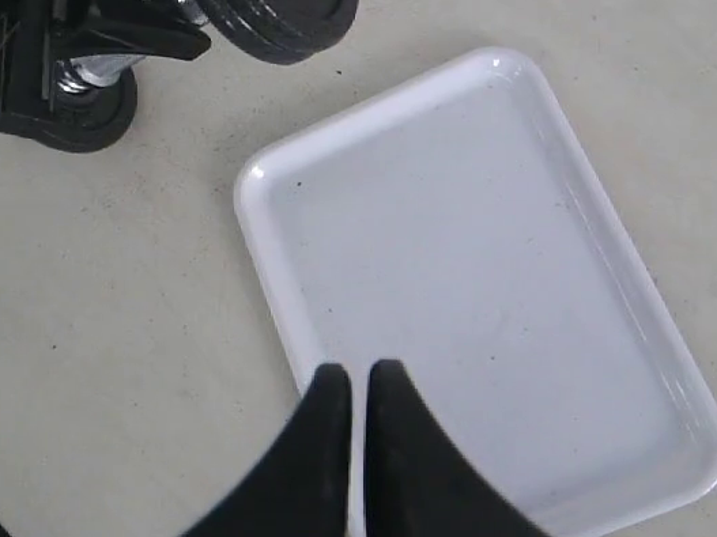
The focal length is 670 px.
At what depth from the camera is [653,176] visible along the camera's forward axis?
36.9 centimetres

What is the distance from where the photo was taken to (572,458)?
0.358 meters

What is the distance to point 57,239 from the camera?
43.9cm

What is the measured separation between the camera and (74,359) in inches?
16.71

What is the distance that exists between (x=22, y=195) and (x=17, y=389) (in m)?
0.127

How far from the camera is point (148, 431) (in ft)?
1.338

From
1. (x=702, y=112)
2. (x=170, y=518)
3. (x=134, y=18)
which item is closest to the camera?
(x=134, y=18)

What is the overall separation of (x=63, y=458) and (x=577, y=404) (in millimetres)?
302

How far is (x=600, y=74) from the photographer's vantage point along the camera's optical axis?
0.382 meters

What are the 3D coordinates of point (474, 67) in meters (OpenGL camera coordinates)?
(0.069, 0.119, -0.392)

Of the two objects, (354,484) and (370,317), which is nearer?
(354,484)

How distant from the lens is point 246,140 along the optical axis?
1.385 ft

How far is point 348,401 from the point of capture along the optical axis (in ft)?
0.336

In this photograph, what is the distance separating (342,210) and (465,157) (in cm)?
8.0

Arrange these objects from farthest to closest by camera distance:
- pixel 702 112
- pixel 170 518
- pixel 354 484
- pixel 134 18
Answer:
pixel 170 518 > pixel 702 112 > pixel 134 18 > pixel 354 484

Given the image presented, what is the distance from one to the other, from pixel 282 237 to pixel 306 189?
0.033 metres

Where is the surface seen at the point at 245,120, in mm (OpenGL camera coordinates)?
(-72, 95, -424)

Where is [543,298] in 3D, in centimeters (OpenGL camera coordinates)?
(10.2, -1.6, -37.2)

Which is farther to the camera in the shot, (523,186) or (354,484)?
(523,186)

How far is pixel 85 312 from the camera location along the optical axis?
1.404ft

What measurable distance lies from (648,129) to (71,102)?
32.4 centimetres

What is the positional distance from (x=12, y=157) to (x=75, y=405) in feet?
0.572

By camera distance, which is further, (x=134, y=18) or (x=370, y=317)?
(x=370, y=317)
